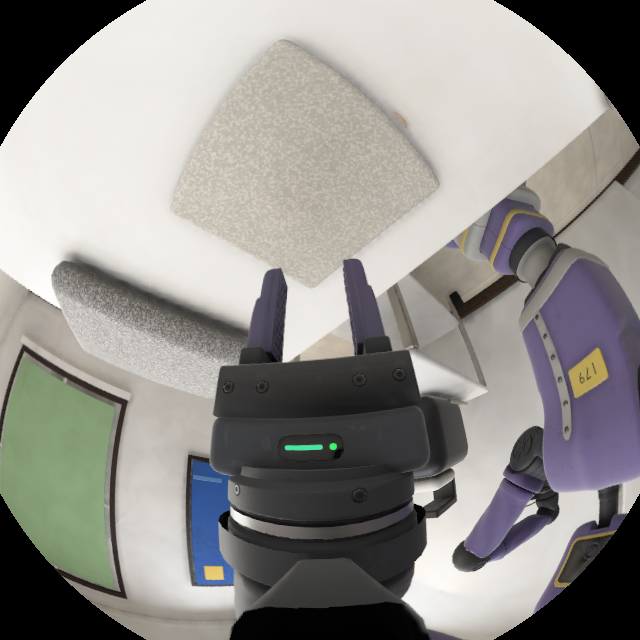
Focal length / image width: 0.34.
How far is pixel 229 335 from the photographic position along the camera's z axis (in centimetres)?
27.0

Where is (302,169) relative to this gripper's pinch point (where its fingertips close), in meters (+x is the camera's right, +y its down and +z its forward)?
(-0.008, -0.074, -0.004)

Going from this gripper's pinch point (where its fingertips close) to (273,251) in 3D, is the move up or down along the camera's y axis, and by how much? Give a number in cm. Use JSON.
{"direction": "up", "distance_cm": 3.1}

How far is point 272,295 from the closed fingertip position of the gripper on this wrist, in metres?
0.031

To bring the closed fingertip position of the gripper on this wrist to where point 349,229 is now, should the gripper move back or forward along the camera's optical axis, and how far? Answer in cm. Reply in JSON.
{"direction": "forward", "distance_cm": 3.6}

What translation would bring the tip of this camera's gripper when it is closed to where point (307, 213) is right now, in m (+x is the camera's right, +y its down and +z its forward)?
(-0.006, -0.053, 0.024)

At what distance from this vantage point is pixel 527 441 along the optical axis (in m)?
0.215

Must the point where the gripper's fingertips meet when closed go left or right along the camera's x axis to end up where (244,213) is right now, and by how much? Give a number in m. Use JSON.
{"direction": "left", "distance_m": 0.054}

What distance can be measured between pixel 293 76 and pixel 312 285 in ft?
0.588

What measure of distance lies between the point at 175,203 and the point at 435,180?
20.2 centimetres

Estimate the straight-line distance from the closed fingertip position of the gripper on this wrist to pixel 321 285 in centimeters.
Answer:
10.6

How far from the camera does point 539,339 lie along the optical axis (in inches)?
8.69

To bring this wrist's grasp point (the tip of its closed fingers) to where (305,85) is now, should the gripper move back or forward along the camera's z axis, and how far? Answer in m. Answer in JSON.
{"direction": "back", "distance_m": 0.052}

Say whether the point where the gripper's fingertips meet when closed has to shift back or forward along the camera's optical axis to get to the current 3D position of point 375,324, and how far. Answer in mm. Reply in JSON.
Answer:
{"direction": "back", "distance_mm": 38}

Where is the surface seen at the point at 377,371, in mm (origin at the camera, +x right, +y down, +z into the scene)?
(18, 16, 67)

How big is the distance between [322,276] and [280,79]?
0.552 ft

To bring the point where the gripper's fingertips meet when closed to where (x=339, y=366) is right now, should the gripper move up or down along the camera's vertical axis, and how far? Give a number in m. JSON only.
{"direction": "down", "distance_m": 0.042}

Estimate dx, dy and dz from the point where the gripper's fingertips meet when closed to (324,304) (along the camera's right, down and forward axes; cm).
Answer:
(0.9, 0.9, 13.0)

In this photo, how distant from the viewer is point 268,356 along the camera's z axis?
92 millimetres

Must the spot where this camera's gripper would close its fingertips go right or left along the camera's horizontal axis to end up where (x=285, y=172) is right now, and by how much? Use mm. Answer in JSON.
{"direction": "left", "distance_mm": 20}
